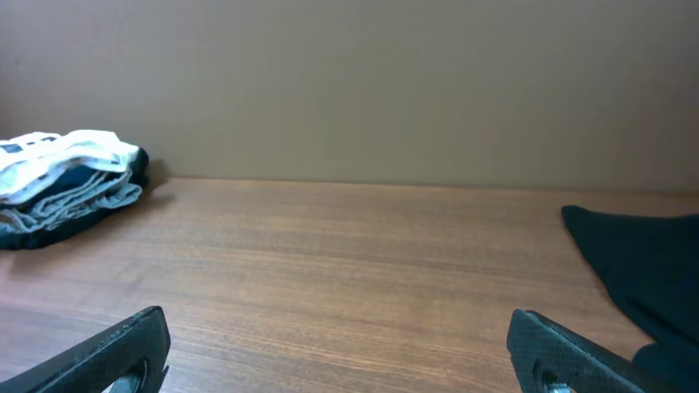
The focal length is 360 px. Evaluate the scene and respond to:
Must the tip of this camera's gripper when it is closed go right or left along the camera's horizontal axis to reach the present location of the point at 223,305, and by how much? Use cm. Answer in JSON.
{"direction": "left", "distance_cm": 13.2}

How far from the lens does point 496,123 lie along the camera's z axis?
0.547 metres

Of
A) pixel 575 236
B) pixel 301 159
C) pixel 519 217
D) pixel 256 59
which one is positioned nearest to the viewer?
pixel 575 236

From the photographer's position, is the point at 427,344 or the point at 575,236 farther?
the point at 575,236

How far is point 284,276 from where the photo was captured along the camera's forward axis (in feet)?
1.368

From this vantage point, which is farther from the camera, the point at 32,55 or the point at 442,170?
the point at 32,55

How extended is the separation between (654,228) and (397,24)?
43.5cm

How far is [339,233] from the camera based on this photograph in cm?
49.8

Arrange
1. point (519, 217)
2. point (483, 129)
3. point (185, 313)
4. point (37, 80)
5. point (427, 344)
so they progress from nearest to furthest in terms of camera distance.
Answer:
point (427, 344)
point (185, 313)
point (519, 217)
point (483, 129)
point (37, 80)

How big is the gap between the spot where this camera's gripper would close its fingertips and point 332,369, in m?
0.234

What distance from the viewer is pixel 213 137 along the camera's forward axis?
2.240 feet

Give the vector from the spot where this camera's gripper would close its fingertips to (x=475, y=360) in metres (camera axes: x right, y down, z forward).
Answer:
(0.109, 0.104, 0.201)

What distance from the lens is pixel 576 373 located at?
0.070 meters

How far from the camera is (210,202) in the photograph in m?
0.622

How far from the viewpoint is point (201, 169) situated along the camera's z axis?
28.61 inches

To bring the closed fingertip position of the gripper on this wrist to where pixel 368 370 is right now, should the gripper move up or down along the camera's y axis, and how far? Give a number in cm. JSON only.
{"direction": "down", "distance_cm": 11.2}

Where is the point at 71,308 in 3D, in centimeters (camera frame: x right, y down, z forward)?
(-30.7, 12.6, 39.2)

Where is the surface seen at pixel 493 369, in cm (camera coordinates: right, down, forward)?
(12.0, 14.2, 28.8)

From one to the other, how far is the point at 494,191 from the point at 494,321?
0.971 ft

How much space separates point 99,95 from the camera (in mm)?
705

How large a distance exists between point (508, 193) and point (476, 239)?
0.507 ft

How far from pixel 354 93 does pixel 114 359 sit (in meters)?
0.548

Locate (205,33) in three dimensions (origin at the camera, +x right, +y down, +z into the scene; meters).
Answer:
(-0.236, -0.273, 0.592)

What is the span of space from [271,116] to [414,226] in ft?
1.063

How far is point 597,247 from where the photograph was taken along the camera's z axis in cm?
41.7

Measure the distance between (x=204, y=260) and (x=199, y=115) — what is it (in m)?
0.330

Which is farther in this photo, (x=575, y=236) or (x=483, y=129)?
(x=483, y=129)
